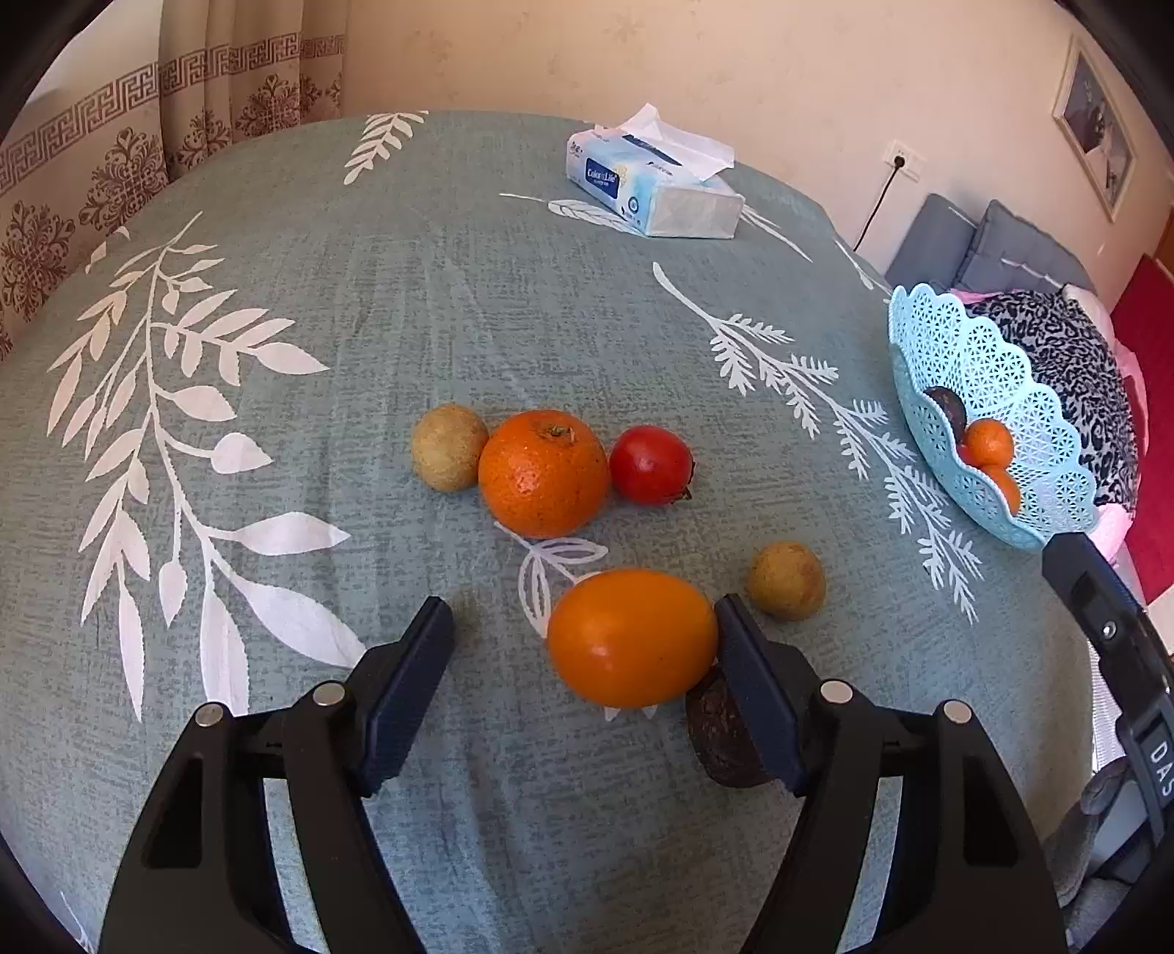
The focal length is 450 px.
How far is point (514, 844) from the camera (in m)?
0.088
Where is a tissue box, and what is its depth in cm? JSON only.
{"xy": [650, 188], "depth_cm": 24.6}
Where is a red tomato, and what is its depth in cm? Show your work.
Location: (651, 465)
Opposite edges: (652, 425), (652, 505)
Apparent span = 505 - 425 = 80 px
Actual span ≈ 2.6 cm
Depth = focal length · actual span / apparent span = 450 · 2.6 / 80 = 14.6 cm
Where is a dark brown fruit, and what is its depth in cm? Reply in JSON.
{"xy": [723, 742], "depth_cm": 9.7}
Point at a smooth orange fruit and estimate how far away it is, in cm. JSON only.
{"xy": [632, 637], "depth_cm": 9.9}
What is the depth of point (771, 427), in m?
0.193
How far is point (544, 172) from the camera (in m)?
0.316
